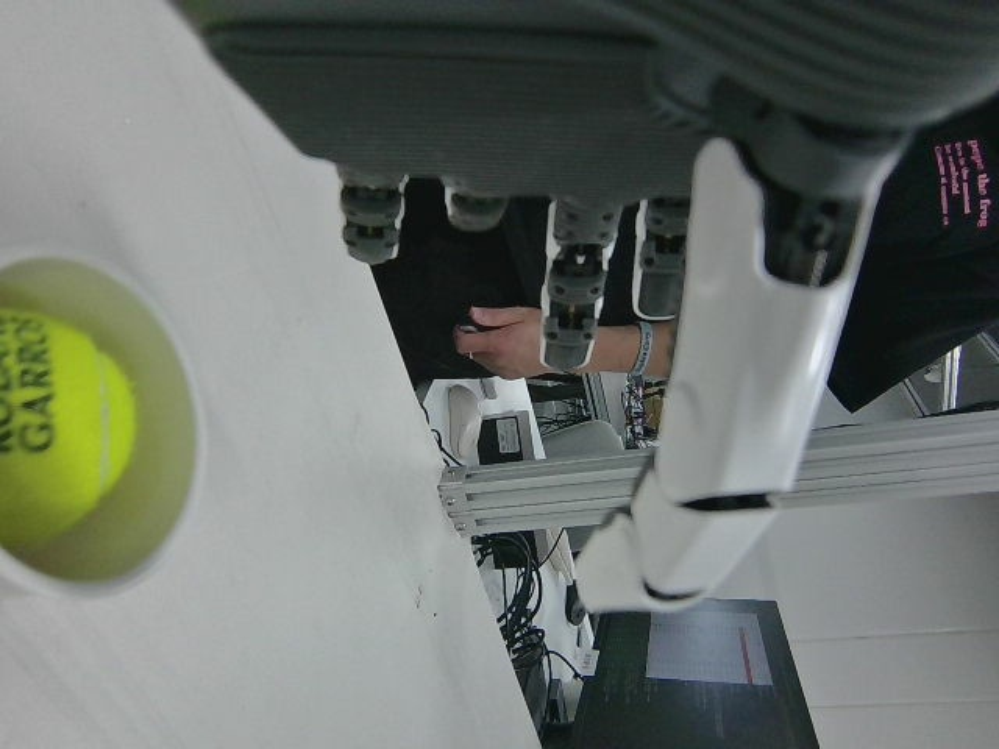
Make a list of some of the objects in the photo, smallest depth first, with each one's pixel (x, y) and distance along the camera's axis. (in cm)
- yellow tennis ball: [67, 411], 20.2 cm
- white cup: [133, 526], 22.0 cm
- black computer monitor: [712, 674], 108.8 cm

